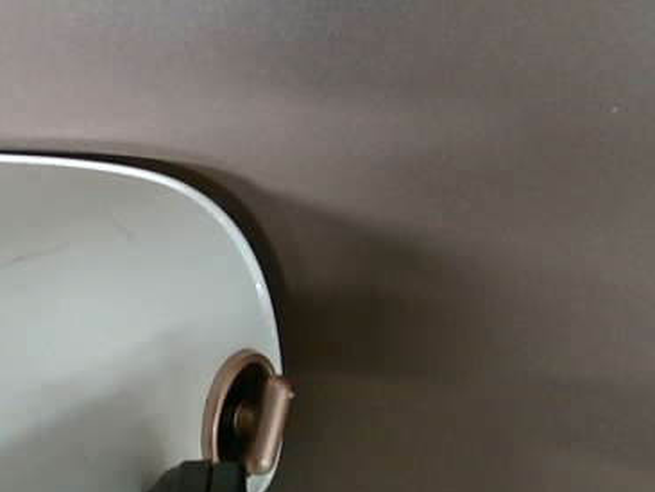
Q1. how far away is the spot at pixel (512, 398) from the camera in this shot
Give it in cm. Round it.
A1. Close to 22 cm.

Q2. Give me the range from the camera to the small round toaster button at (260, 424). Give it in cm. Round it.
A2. Roughly 20 cm from the viewpoint.

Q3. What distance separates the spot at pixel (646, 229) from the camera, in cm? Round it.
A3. That's 19 cm.

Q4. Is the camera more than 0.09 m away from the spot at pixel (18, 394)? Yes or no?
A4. Yes

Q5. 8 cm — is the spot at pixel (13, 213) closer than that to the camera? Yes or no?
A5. No

